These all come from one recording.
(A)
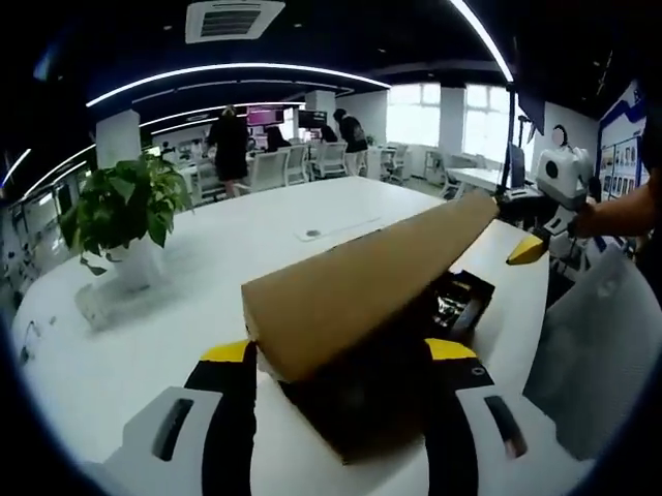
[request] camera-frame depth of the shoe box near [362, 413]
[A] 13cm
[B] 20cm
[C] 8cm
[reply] B
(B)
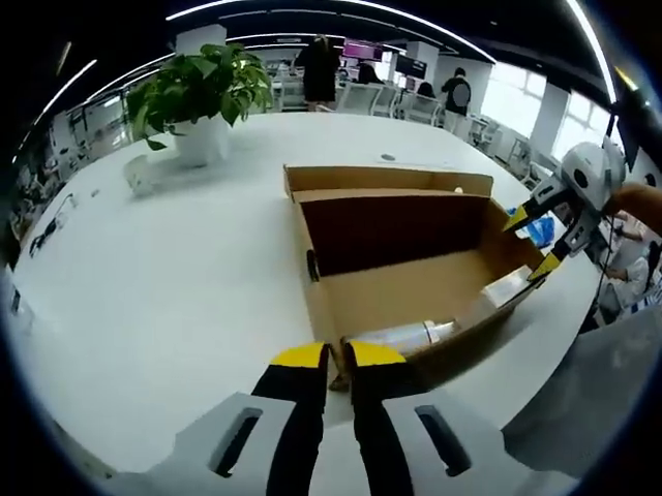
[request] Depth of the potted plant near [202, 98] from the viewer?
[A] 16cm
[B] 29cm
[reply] B
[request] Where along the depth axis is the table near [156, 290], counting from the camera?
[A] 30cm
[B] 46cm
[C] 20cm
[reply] C
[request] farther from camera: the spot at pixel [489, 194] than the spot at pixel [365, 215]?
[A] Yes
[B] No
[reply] A
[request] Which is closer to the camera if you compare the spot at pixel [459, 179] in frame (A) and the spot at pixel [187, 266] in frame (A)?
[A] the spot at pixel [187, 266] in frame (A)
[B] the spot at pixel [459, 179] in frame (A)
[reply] A
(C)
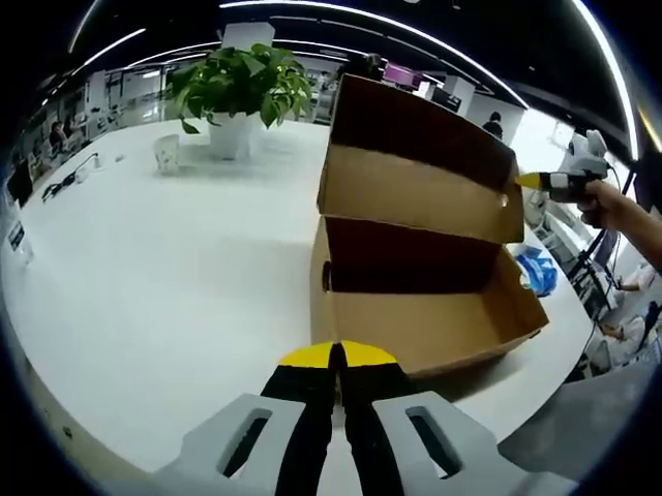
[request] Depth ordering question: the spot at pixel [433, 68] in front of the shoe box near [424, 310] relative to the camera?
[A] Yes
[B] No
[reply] B
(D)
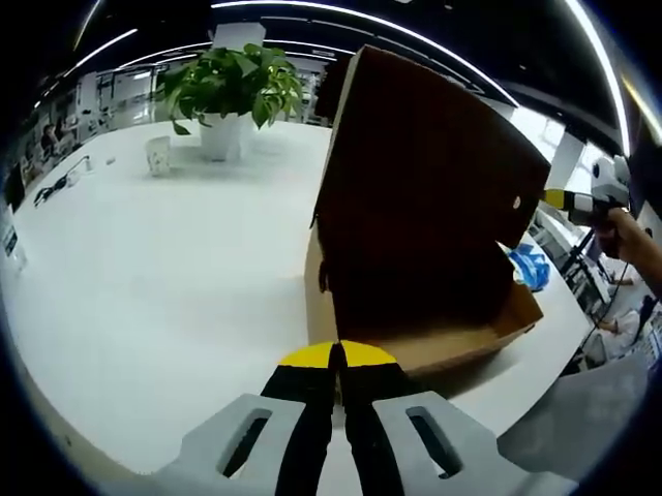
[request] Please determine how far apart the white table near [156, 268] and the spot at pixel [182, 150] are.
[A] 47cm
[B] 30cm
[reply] A
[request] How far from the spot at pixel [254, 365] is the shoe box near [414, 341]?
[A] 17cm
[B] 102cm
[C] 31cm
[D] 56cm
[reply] A
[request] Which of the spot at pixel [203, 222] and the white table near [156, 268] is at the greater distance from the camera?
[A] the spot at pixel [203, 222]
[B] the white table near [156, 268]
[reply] A
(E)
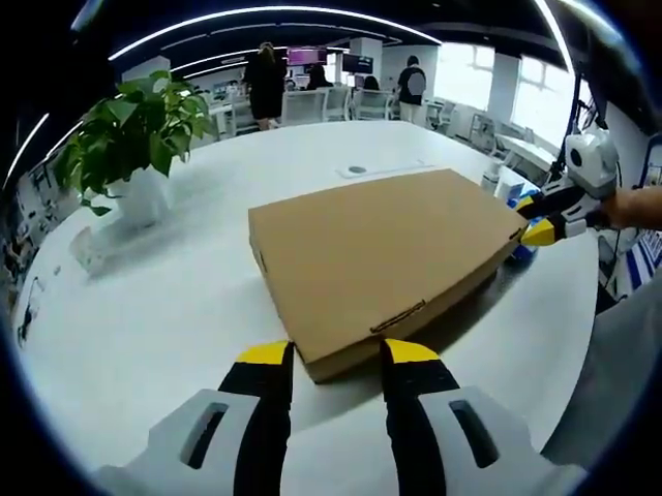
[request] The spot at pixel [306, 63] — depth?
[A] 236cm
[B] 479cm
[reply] A
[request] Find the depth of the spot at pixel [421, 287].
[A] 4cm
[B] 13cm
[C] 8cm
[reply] B
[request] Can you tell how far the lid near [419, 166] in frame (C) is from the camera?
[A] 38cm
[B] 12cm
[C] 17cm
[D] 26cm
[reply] D
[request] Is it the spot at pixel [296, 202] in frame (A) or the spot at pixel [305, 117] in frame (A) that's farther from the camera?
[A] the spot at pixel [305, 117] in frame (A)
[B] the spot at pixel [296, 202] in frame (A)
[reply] A
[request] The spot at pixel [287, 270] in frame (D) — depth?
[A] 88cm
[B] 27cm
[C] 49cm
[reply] B
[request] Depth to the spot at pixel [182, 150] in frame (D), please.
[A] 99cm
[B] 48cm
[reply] B
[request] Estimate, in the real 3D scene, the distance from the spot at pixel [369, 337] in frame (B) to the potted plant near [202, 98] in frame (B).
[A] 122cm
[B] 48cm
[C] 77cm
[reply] B
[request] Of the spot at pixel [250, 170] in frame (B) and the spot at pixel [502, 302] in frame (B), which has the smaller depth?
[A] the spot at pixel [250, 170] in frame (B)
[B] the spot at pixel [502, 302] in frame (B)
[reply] B
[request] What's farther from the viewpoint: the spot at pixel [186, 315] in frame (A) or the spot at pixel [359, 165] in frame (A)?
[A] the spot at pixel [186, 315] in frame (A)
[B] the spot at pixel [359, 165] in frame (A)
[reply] B
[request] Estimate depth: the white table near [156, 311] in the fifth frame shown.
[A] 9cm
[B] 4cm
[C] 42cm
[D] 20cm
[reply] D
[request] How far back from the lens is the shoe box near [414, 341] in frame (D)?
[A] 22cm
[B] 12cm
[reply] A
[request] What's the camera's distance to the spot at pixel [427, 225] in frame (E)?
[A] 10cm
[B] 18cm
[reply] B
